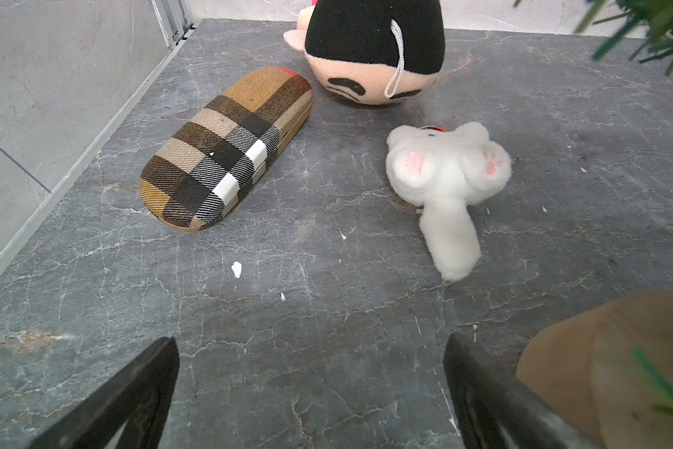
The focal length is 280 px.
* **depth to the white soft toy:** 16.7 centimetres
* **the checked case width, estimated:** 6.3 centimetres
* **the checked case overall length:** 15.5 centimetres
